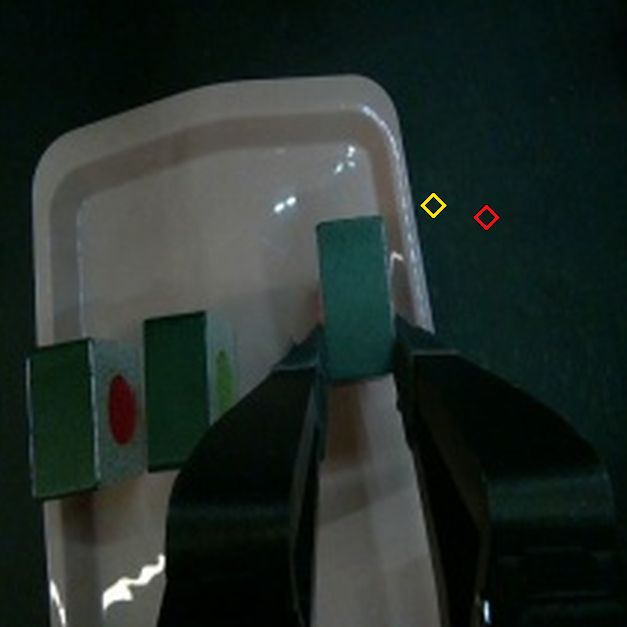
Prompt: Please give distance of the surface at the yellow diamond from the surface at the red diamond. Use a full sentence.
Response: Going straight from the surface at the yellow diamond to the surface at the red diamond covers 0.022 meters.

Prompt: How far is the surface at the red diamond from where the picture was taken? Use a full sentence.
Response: Relative to the camera, the surface at the red diamond sits at a depth of 0.187 meters.

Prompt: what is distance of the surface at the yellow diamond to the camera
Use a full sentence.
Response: From the lens, the surface at the yellow diamond is about 0.188 meters away.

